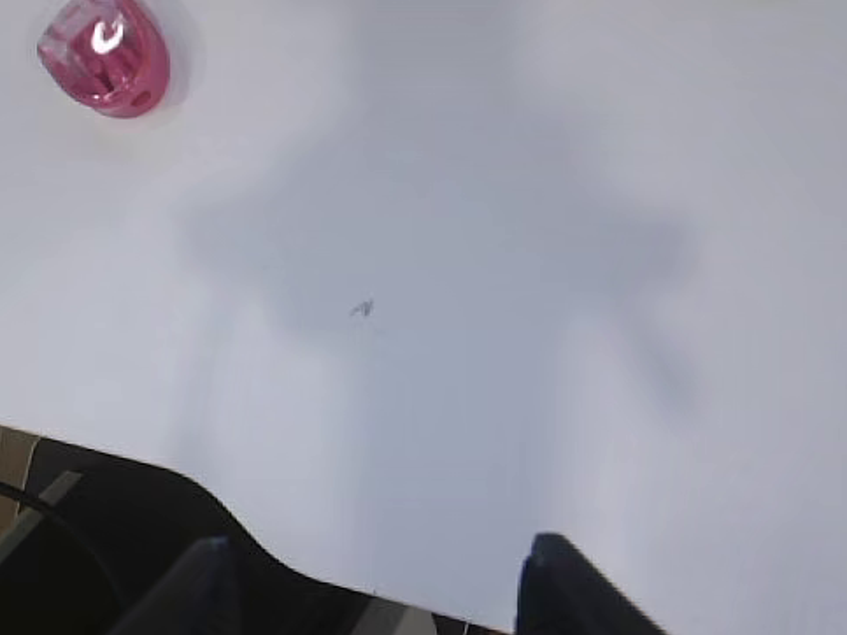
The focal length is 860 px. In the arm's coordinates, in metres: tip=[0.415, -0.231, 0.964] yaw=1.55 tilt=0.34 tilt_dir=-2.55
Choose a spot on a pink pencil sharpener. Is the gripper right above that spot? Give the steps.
Pink pencil sharpener: at (104, 53)
Spot straight below the gripper: (461, 377)
Gap right in the picture: about -0.118 m
Gap up in the picture: about 0.107 m
Picture right, in the arm's axes = (cos(yaw), sin(yaw)) = (cos(1.55), sin(1.55)) = (0.021, 1.000)
Picture up, in the arm's axes = (-sin(yaw), cos(yaw)) = (-1.000, 0.021)
Move = gap right * picture right + gap up * picture up = -0.118 * (0.021, 1.000) + 0.107 * (-1.000, 0.021) = (-0.109, -0.116) m
New position = tip + move = (0.415, -0.231) + (-0.109, -0.116) = (0.306, -0.347) m
Distance to move = sqrt((-0.109)^2 + (-0.116)^2) = 0.159 m
Lined up (within 0.02 m)? 0.159 >= 0.02, so no
